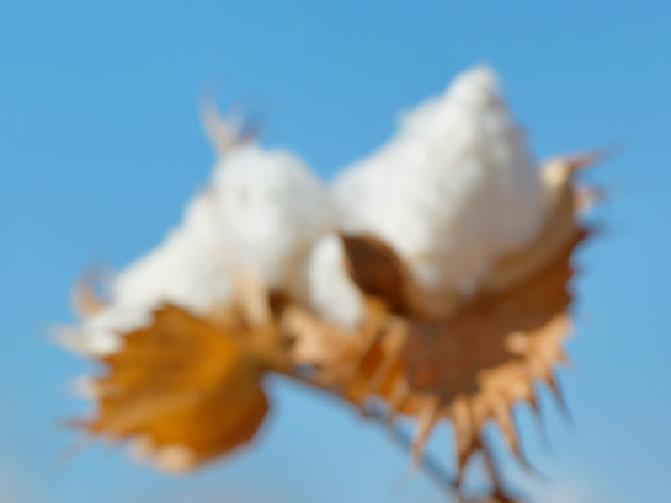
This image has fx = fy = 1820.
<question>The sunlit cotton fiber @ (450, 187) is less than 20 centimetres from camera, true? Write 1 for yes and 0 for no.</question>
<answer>0</answer>
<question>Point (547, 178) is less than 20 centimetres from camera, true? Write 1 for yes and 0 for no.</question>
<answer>0</answer>
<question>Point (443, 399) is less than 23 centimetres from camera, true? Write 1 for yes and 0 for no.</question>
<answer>0</answer>
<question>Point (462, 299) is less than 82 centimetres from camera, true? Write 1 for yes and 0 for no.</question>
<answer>1</answer>
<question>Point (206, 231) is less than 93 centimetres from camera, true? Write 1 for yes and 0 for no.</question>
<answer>1</answer>
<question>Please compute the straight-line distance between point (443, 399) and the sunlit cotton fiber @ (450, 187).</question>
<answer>4.5 centimetres.</answer>
